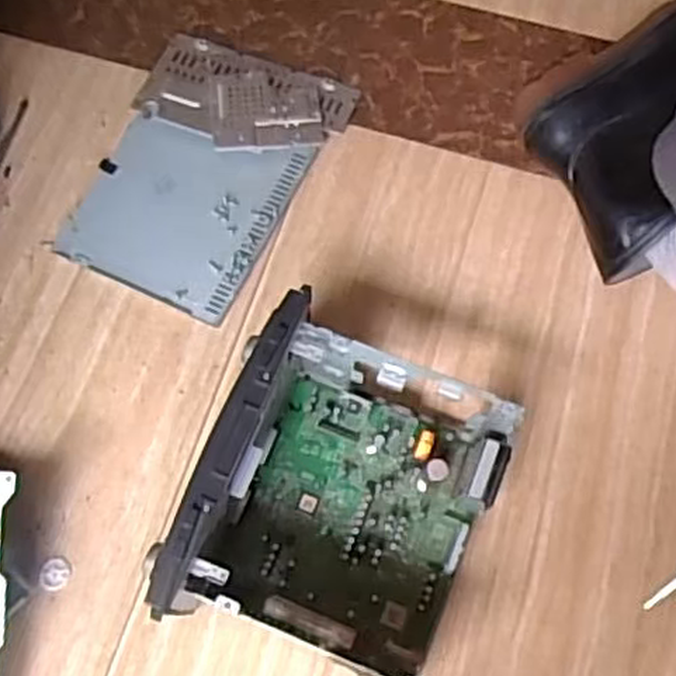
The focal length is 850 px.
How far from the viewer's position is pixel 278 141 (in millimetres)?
704

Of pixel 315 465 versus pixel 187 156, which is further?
pixel 187 156

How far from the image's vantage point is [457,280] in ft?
2.212

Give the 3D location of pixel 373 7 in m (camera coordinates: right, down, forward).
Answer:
(0.031, -0.298, 0.768)

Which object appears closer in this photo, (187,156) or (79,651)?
(79,651)

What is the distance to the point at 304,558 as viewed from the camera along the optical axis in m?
0.575

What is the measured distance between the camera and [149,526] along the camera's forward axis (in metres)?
0.602

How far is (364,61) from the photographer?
29.39 inches

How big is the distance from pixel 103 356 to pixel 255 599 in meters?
0.224

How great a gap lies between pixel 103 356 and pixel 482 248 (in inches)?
12.28

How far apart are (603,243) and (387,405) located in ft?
0.700

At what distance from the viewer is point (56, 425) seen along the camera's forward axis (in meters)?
0.630

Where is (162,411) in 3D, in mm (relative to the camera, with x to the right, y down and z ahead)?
(-132, 55, 633)

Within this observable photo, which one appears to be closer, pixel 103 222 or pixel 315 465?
pixel 315 465

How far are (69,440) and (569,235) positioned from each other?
42.3cm

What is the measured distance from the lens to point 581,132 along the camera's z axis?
2.139 ft

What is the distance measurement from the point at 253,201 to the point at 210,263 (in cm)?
6.4

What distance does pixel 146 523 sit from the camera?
23.74 inches

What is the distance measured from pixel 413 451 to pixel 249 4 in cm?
44.2

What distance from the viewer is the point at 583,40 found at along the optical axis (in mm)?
758

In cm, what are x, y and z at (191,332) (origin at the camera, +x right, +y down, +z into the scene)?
(-11.4, -0.4, 65.4)
